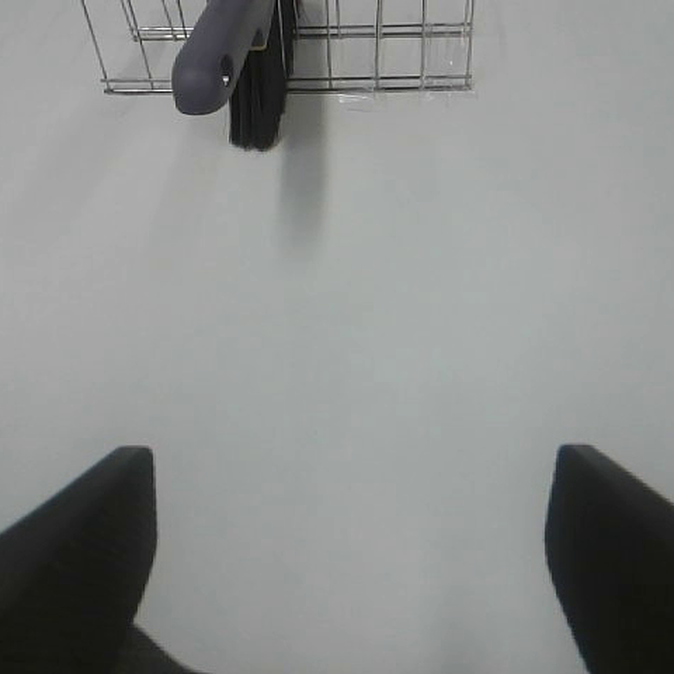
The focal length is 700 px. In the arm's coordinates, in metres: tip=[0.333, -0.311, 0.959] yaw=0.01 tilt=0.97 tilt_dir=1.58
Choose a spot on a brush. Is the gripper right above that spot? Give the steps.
Brush: at (240, 48)
Where the gripper would land: below the image
Offset right in the image ≈ -0.057 m
Offset up in the image ≈ 0.299 m
Image right, in the arm's axes = (cos(yaw), sin(yaw)) = (cos(0.01), sin(0.01)) = (1.000, 0.010)
Image up, in the arm's axes = (-sin(yaw), cos(yaw)) = (-0.010, 1.000)
Move = offset right * image right + offset up * image up = -0.057 * (1.000, 0.010) + 0.299 * (-0.010, 1.000) = (-0.060, 0.298) m
New position = tip + move = (0.333, -0.311) + (-0.060, 0.298) = (0.273, -0.013) m
Length of the move = sqrt((-0.060)^2 + 0.298^2) = 0.304 m
Lined up (within 0.02 m)? 0.304 >= 0.02, so no
